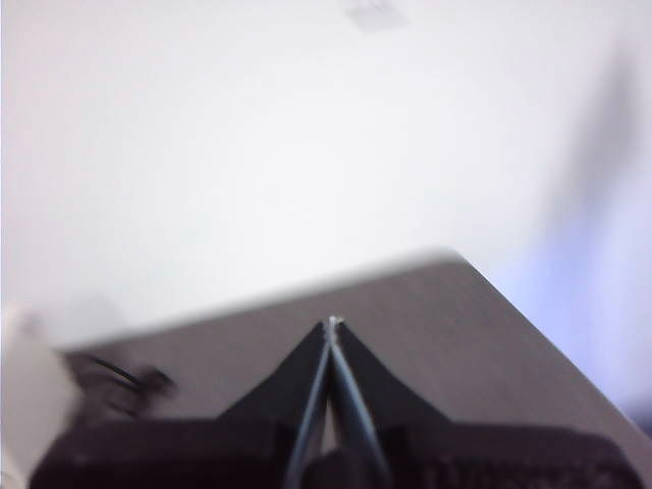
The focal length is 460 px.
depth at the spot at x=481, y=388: 0.662 m
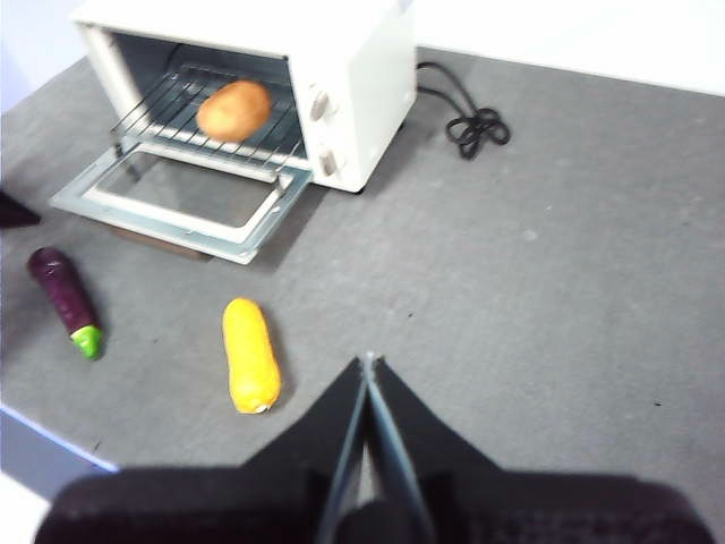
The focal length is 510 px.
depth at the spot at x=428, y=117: 0.781 m
